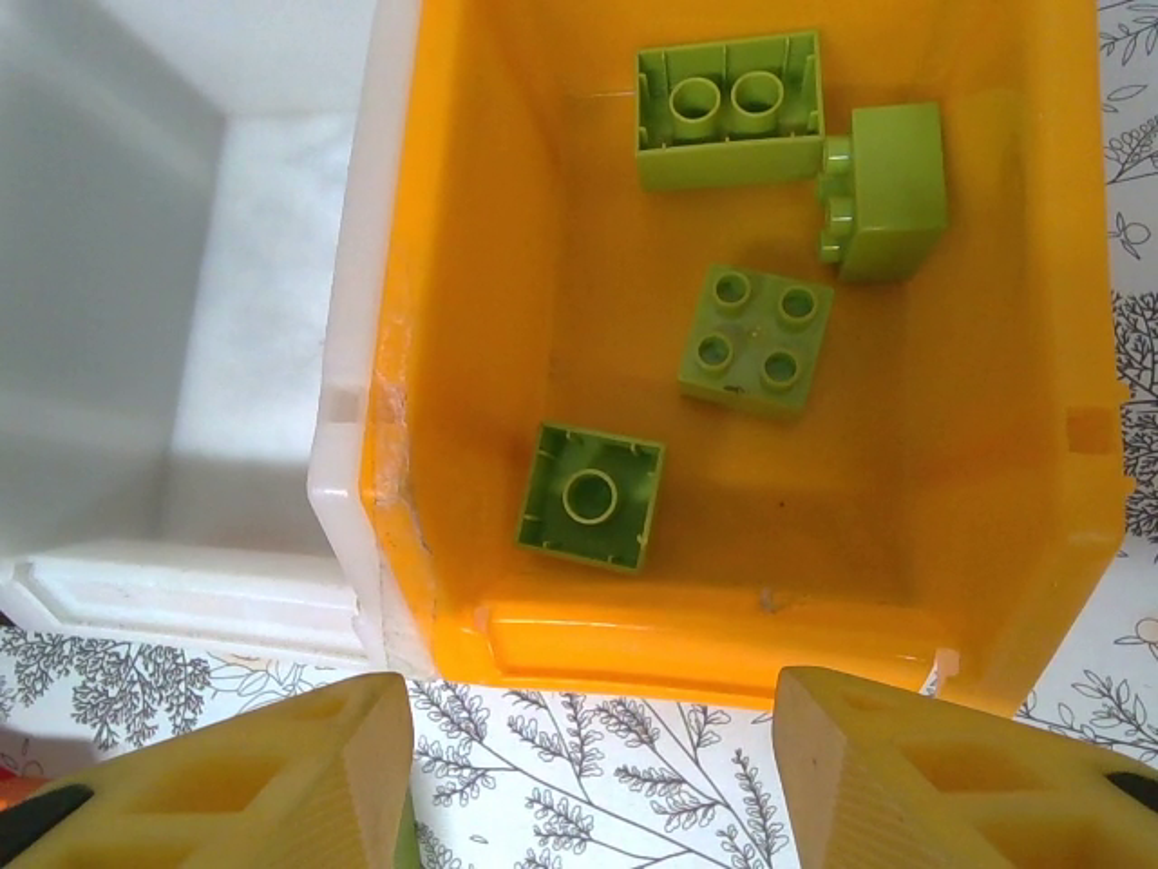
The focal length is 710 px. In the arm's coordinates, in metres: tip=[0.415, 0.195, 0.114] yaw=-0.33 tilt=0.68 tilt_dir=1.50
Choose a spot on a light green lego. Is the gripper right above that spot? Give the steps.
Light green lego: at (730, 113)
Going straight down, the gripper lands at: (646, 661)
Error right in the picture ≈ 0.025 m
Error up in the picture ≈ 0.136 m
Picture right, in the arm's axes = (cos(yaw), sin(yaw)) = (cos(-0.33), sin(-0.33)) = (0.946, -0.324)
Picture up, in the arm's axes = (-sin(yaw), cos(yaw)) = (0.324, 0.946)
Move = error right × picture right + error up × picture up = 0.025 × (0.946, -0.324) + 0.136 × (0.324, 0.946) = (0.068, 0.121) m
Goal = tip + move = (0.415, 0.195) + (0.068, 0.121) = (0.483, 0.316) m
Length of the move = √(0.068² + 0.121²) = 0.139 m
Lined up (within 0.02 m)? 0.139 ≥ 0.02, so no
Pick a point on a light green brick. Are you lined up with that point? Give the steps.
Light green brick: at (757, 330)
Going straight down, the gripper lands at: (646, 661)
Error right in the picture ≈ 0.029 m
Error up in the picture ≈ 0.076 m
Picture right, in the arm's axes = (cos(yaw), sin(yaw)) = (cos(-0.33), sin(-0.33)) = (0.946, -0.324)
Picture up, in the arm's axes = (-sin(yaw), cos(yaw)) = (0.324, 0.946)
Move = error right × picture right + error up × picture up = 0.029 × (0.946, -0.324) + 0.076 × (0.324, 0.946) = (0.052, 0.062) m
Goal = tip + move = (0.415, 0.195) + (0.052, 0.062) = (0.467, 0.257) m
Length of the move = √(0.052² + 0.062²) = 0.081 m
Lined up (within 0.02 m)? 0.081 ≥ 0.02, so no
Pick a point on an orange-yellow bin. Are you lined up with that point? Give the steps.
Orange-yellow bin: at (934, 511)
Going straight down, the gripper lands at: (646, 661)
Error right in the picture ≈ 0.064 m
Error up in the picture ≈ 0.030 m
Picture right, in the arm's axes = (cos(yaw), sin(yaw)) = (cos(-0.33), sin(-0.33)) = (0.946, -0.324)
Picture up, in the arm's axes = (-sin(yaw), cos(yaw)) = (0.324, 0.946)
Move = error right × picture right + error up × picture up = 0.064 × (0.946, -0.324) + 0.030 × (0.324, 0.946) = (0.070, 0.008) m
Goal = tip + move = (0.415, 0.195) + (0.070, 0.008) = (0.485, 0.203) m
Length of the move = √(0.070² + 0.008²) = 0.070 m
Lined up (within 0.02 m)? 0.070 ≥ 0.02, so no
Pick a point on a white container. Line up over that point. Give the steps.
White container: at (167, 370)
Going straight down, the gripper lands at: (646, 661)
Error right in the picture ≈ -0.154 m
Error up in the picture ≈ 0.086 m
Picture right, in the arm's axes = (cos(yaw), sin(yaw)) = (cos(-0.33), sin(-0.33)) = (0.946, -0.324)
Picture up, in the arm's axes = (-sin(yaw), cos(yaw)) = (0.324, 0.946)
Move = error right × picture right + error up × picture up = -0.154 × (0.946, -0.324) + 0.086 × (0.324, 0.946) = (-0.118, 0.131) m
Goal = tip + move = (0.415, 0.195) + (-0.118, 0.131) = (0.297, 0.326) m
Length of the move = √((-0.118)² + 0.131²) = 0.176 m
Already lined up (within 0.02 m)? 0.176 ≥ 0.02, so no
